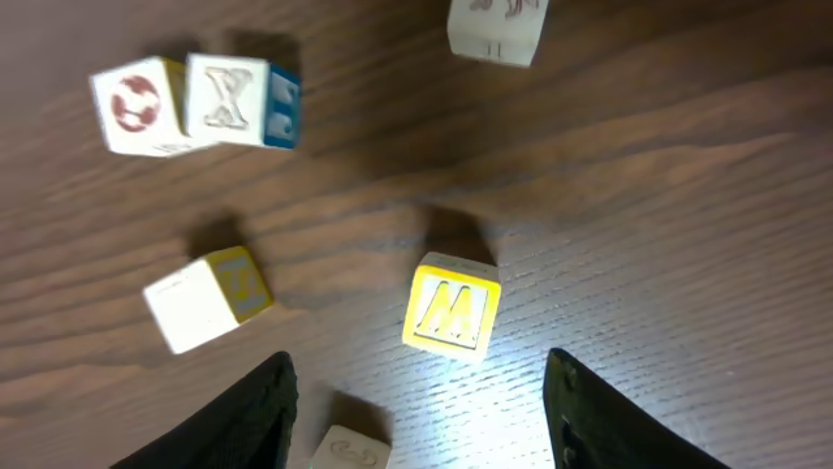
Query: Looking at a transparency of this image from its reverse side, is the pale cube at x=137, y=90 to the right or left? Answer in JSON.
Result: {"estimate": "right"}
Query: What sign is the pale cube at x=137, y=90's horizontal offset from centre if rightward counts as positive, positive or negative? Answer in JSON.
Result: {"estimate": "negative"}
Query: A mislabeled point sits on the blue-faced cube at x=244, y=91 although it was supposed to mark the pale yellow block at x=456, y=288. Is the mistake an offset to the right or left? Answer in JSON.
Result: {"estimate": "left"}
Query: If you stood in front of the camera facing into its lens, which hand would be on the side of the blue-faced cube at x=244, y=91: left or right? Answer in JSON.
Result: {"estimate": "right"}
